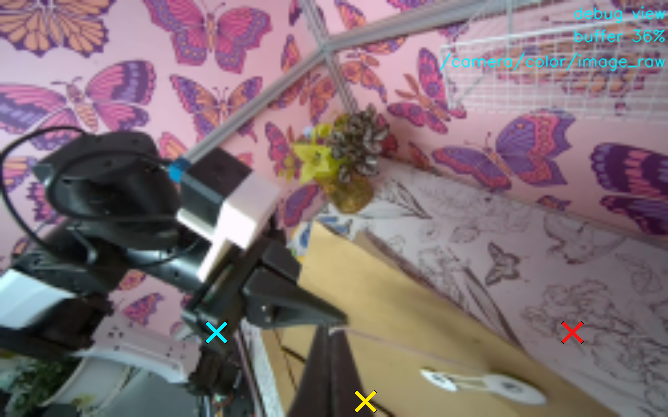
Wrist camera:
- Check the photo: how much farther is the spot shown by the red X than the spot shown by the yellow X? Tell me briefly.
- The spot shown by the red X sits 30.8 centimetres further back.
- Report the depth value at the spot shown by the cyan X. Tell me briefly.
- About 15.4 centimetres.
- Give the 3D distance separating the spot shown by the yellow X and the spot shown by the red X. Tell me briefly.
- Straight line: 50.4 centimetres.
